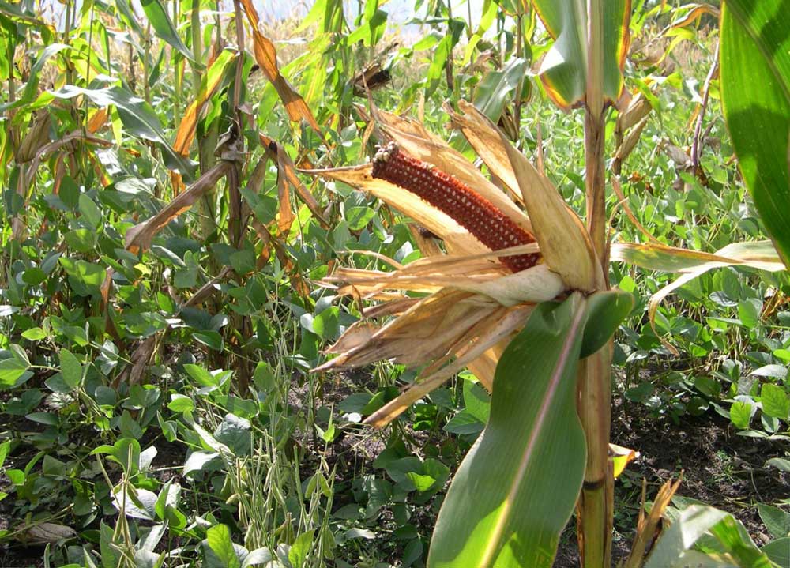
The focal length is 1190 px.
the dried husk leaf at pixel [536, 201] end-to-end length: 19 centimetres
